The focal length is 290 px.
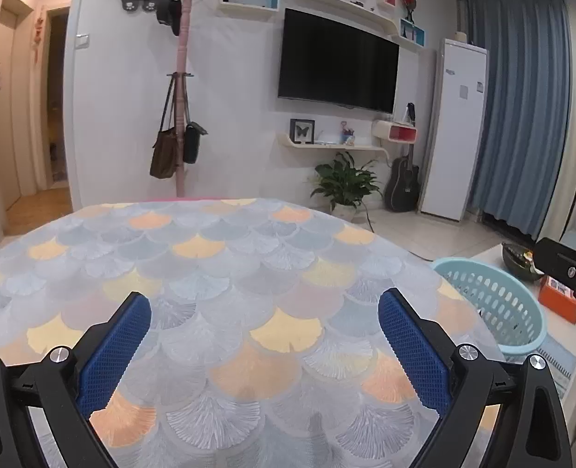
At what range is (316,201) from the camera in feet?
7.223

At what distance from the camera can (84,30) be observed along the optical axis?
977mm

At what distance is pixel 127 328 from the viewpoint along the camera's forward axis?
85mm

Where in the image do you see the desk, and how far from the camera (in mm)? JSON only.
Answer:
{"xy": [218, 269], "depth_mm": 276}

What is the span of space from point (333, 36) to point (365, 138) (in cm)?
87.5

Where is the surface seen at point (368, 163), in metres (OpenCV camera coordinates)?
(0.682, -0.584, 2.296)

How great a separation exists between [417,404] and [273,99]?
184.9 centimetres

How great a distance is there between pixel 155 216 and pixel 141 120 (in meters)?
1.378

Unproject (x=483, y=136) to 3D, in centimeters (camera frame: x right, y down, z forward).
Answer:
(193.0, -89.7, 219.2)

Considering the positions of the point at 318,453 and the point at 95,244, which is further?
the point at 95,244

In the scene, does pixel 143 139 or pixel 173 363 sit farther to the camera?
pixel 143 139

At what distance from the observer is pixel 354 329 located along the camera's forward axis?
0.221 meters

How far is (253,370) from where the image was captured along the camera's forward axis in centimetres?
17.7

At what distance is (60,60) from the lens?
6.012 feet

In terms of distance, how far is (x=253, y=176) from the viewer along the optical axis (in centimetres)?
189.1

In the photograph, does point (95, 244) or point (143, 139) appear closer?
point (95, 244)

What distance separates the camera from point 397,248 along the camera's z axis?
0.343 meters

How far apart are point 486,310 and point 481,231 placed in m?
2.391
